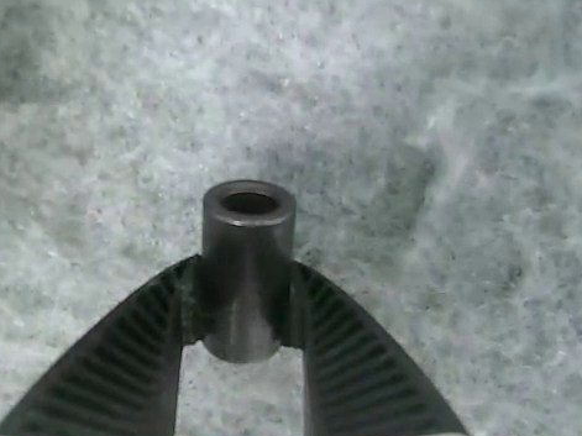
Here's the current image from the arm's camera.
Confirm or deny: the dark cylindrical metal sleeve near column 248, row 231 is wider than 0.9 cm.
yes
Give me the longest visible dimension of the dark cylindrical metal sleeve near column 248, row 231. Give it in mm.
It's about 39 mm long.
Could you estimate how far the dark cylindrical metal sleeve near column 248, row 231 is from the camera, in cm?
11.2 cm or so.
